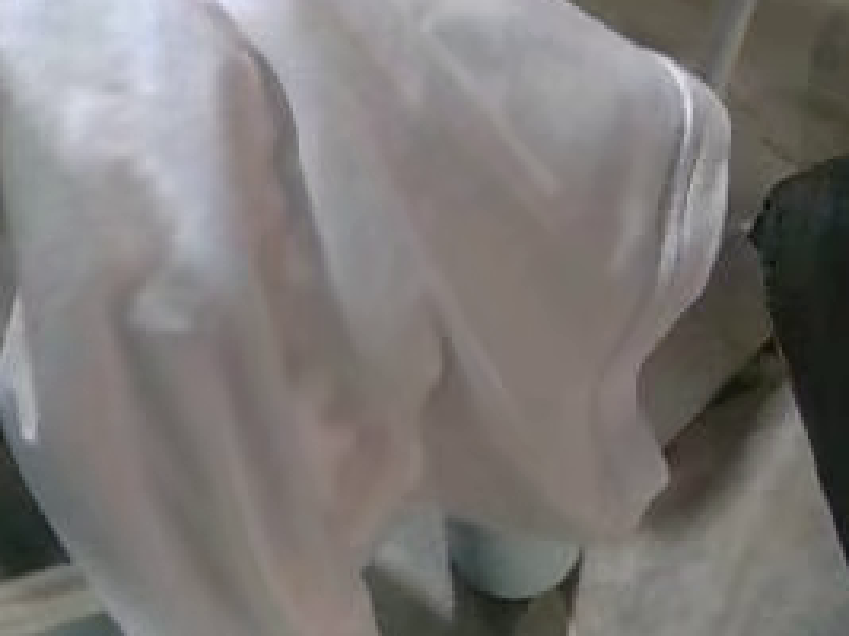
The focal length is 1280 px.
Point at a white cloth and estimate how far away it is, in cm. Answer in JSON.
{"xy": [345, 217], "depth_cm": 30.5}
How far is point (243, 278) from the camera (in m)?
0.29
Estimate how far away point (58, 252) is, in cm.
29.2
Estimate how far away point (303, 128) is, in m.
0.30
